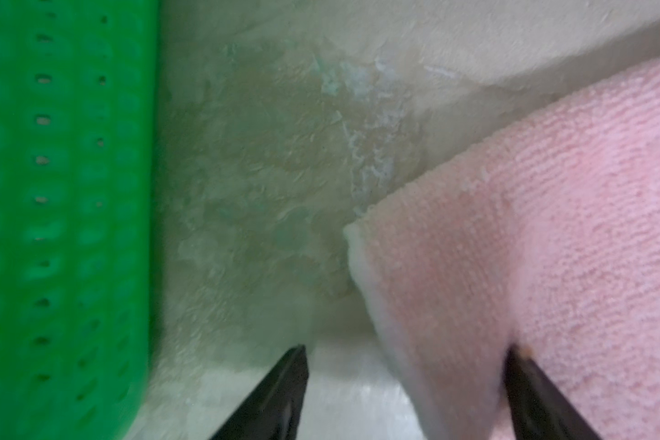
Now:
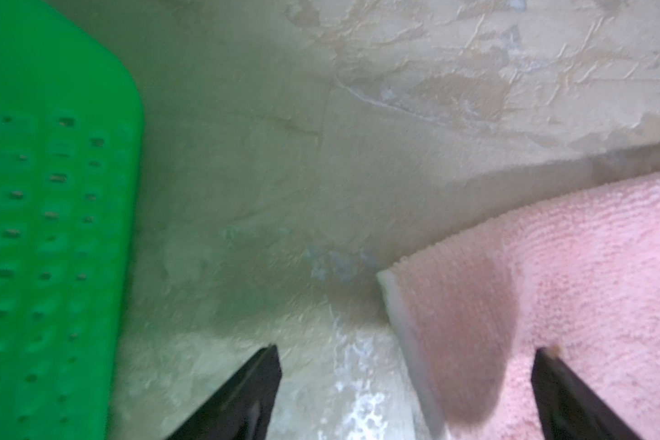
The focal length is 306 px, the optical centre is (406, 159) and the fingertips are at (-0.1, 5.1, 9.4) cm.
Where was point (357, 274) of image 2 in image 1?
[373, 88]
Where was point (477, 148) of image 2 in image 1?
out of view
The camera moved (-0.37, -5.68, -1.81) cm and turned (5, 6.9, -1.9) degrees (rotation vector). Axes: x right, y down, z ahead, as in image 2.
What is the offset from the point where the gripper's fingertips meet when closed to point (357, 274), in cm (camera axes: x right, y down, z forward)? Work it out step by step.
Match in image 1: (373, 88)
Lens distortion: small
Corrected for the turn = (373, 88) rotated by (-5, -6.9, 1.9) degrees = (338, 113)
Disparity in y = 113 - 274 = -161 px
Pixels from centre = 113 - 159 = -46 px
Depth = (focal length × move down - pixels from centre × move ahead) / disparity = (306 × (-5.68) - (-46) × (-1.81)) / (-161) = (-1738.08 - 83.26) / (-161) = -1821.34 / (-161) = 11.3 cm
Right of the camera ≈ -1.8 cm
Down from the camera ≈ 4.0 cm
From the fingertips = (right, down, depth) - fingertips = (-1.8, 4.0, 11.3) - (-0.1, 5.1, 9.4) = (-1.7, -1.1, 1.9) cm
Would closing now pinch that exact spot? no
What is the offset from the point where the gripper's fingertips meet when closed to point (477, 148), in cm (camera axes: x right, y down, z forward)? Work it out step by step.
Match in image 1: out of view, so can't triangulate
Depth ≈ 12.7 cm
Right of the camera = (x - centre x) × depth / focal length = (477 - 406) × 12.7 / 306 = 2.9 cm
Down from the camera = (y - centre y) × depth / focal length = (148 - 159) × 12.7 / 306 = -0.5 cm
From the fingertips = (right, down, depth) - fingertips = (2.9, -0.5, 12.7) - (-0.1, 5.1, 9.4) = (3.0, -5.6, 3.3) cm
Would closing now pinch that exact spot? no
